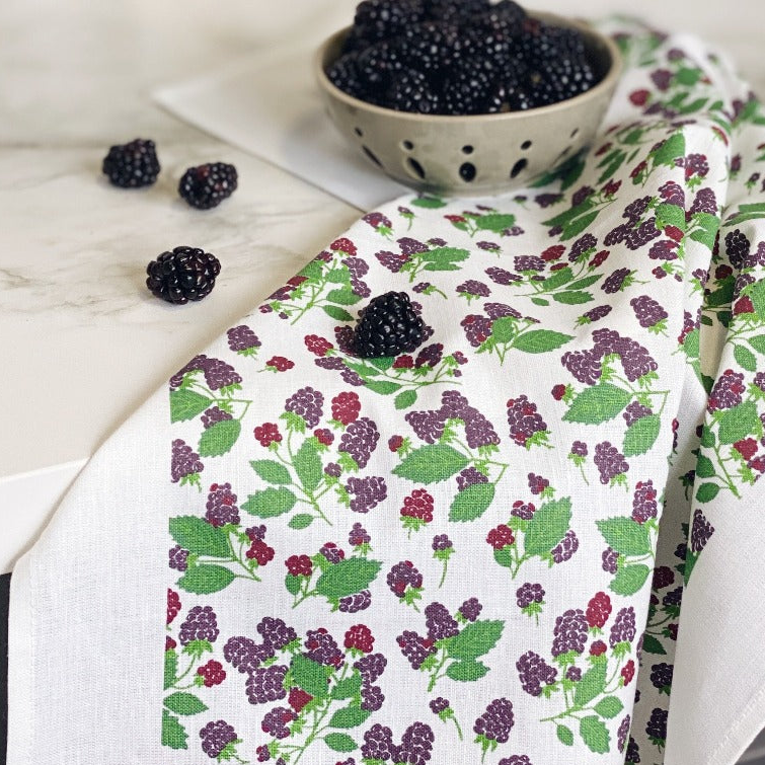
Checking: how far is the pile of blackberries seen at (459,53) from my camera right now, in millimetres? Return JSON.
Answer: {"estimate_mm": 965}
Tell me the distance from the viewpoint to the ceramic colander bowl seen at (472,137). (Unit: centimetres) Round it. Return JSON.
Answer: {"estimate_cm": 96}
